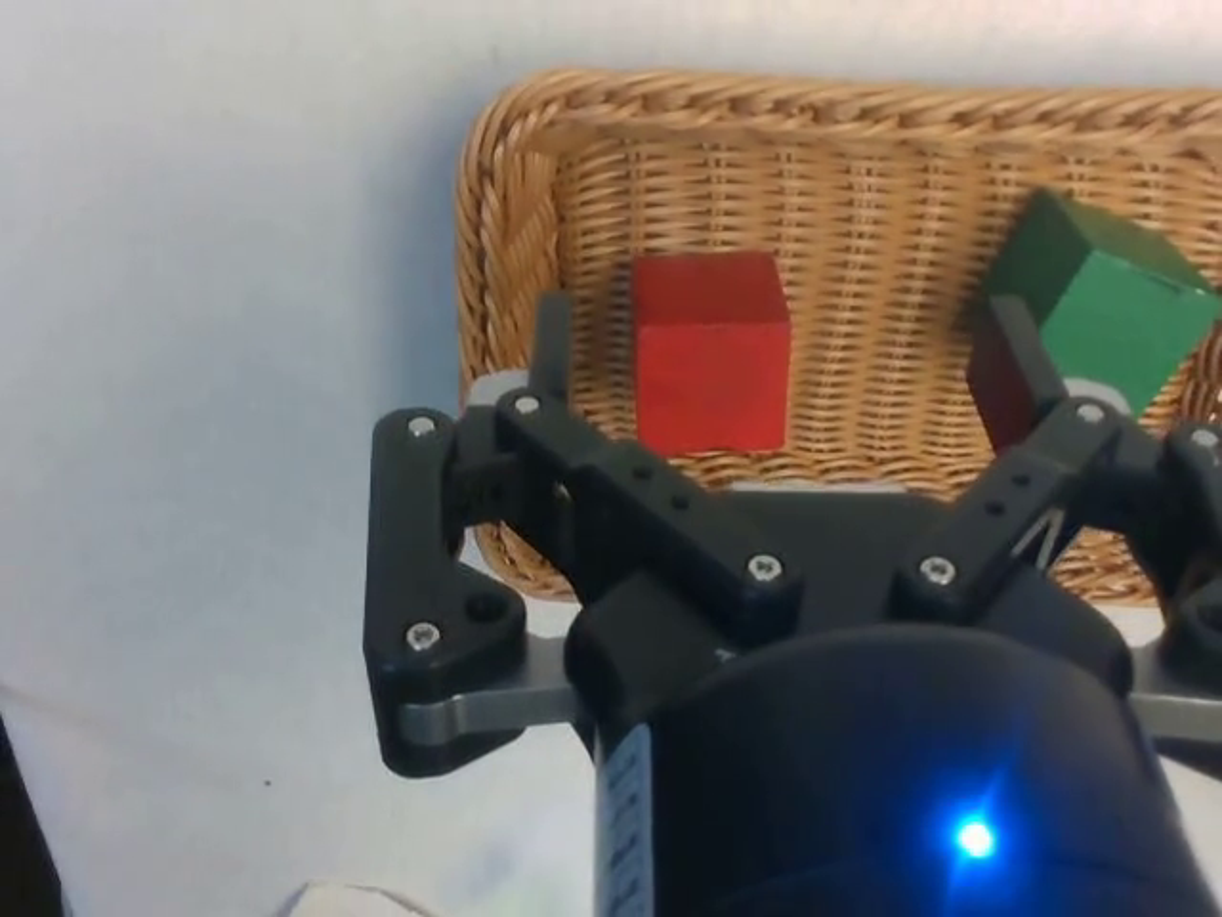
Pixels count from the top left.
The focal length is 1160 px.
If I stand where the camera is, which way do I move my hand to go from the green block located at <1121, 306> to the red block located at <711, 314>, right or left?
Left.

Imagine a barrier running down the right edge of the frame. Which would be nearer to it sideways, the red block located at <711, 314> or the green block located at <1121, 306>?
The green block.

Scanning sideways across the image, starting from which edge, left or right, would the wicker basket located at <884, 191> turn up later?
Left.

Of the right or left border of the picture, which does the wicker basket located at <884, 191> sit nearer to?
Right.

